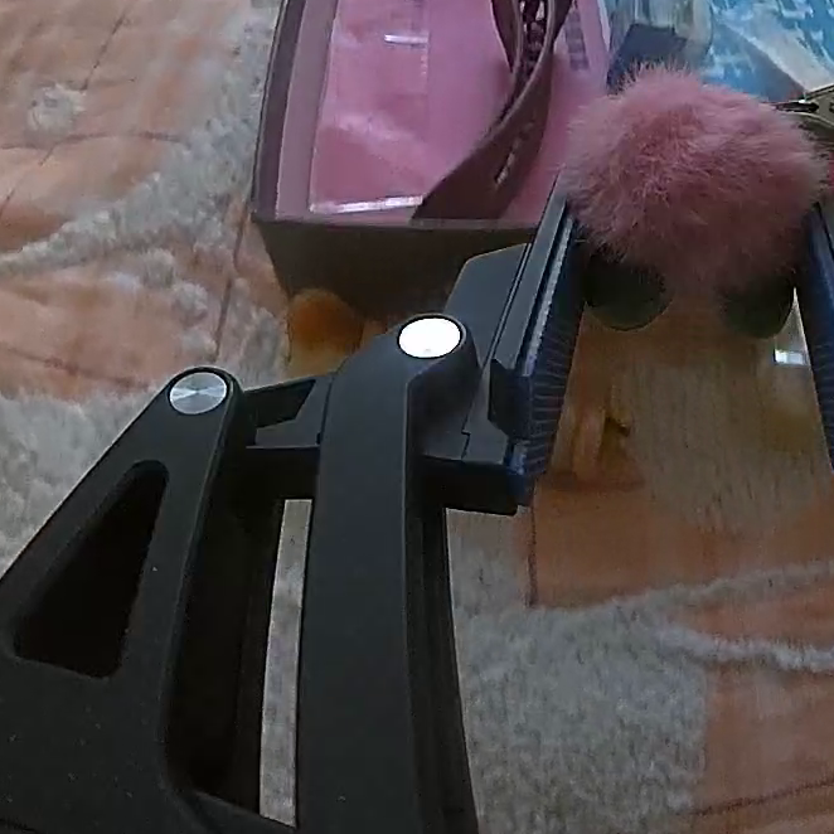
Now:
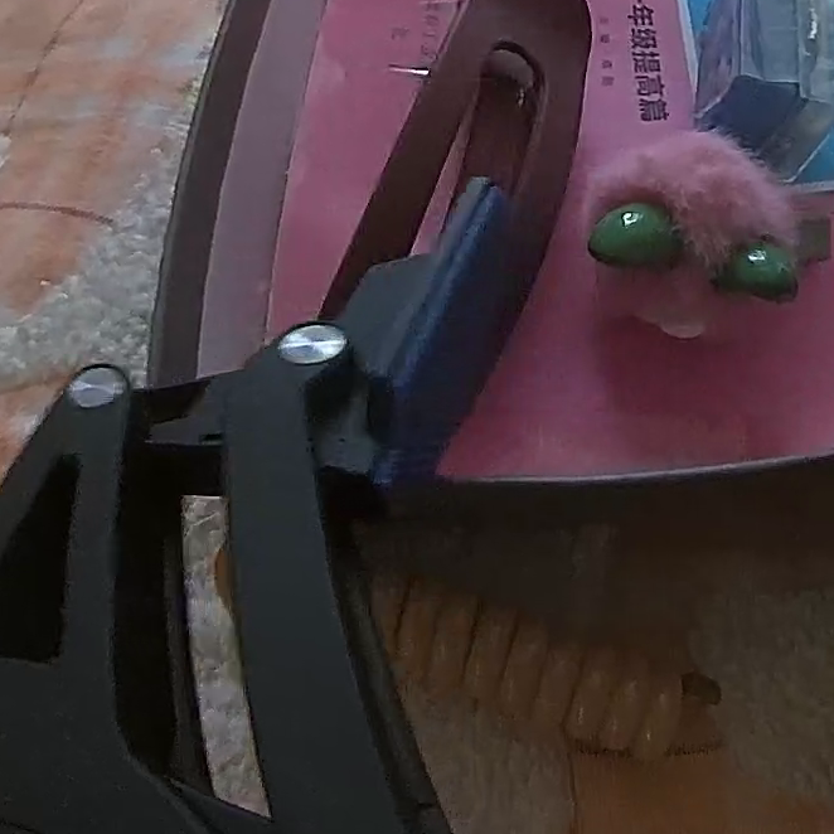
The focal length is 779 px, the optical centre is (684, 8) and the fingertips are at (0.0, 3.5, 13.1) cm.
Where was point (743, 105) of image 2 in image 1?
[638, 39]
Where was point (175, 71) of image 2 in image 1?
[227, 41]
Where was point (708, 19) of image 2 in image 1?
[617, 2]
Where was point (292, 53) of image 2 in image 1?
[320, 31]
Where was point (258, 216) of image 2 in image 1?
[304, 131]
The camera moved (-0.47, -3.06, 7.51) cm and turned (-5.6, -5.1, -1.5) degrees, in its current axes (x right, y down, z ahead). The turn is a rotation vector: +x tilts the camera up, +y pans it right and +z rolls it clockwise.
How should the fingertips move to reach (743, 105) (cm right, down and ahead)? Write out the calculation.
Match in image 1: (638, 39)
Lens distortion: small
With the camera's turn undone = (638, 39) rotated by (5.6, 5.1, 1.5) degrees = (708, -38)
Parallax in y = -38 − 105 = -143 px
Pixels from centre = -38 − 8 = -46 px
Depth = (focal length × move down − pixels from centre × move ahead) ÷ parallax = (779 × (-3.06) − (-46) × 7.51) ÷ (-143) = (-2383.74 − (-345.46)) ÷ (-143) = -2038.28 ÷ (-143) = 14.3 cm
Right of the camera = (x − centre x) × depth ÷ focal length = (743 − 684) × 14.3 ÷ 779 = 1.1 cm
Down from the camera = (y − centre y) × depth ÷ focal length = (105 − 8) × 14.3 ÷ 779 = 1.8 cm
From the fingertips = (right, down, depth) − fingertips = (1.1, 1.8, 14.3) − (0.0, 3.5, 13.1) = (1.1, -1.7, 1.2) cm
Between the fingers? no
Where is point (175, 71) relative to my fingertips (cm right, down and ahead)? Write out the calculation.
Match in image 1: (227, 41)
Lens distortion: significant, but it mostly cancels in the depth
With the camera's turn undone = (227, 41) rotated by (5.6, 5.1, 1.5) degrees = (316, -46)
Parallax in x = 316 − 175 = 141 px
Pixels from centre = 316 − 684 = -368 px
Depth = (focal length × move right − pixels from centre × move ahead) ÷ parallax = (779 × (-0.47) − (-368) × 7.51) ÷ 141 = (-366.13 − (-2763.68)) ÷ 141 = 2397.55 ÷ 141 = 17.0 cm
Right of the camera ≈ -13.2 cm
Down from the camera ≈ 1.6 cm
From the fingertips = (right, down, depth) − fingertips = (-13.2, 1.6, 17.0) − (0.0, 3.5, 13.1) = (-13.2, -1.9, 3.9) cm
Between the fingers? no
